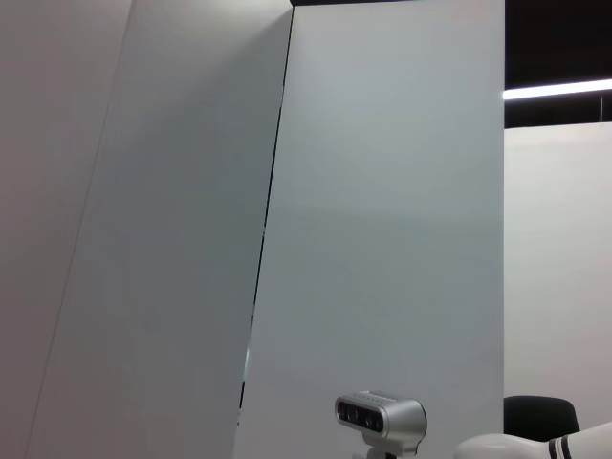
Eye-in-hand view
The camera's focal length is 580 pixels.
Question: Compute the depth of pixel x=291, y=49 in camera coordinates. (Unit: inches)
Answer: 45.9

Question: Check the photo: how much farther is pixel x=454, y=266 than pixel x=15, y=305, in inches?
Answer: 14.1

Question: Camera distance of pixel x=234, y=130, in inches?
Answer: 38.2

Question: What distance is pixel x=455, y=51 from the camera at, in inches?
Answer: 41.7

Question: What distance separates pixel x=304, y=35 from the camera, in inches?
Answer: 45.9

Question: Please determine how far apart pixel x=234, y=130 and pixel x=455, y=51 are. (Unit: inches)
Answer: 16.9

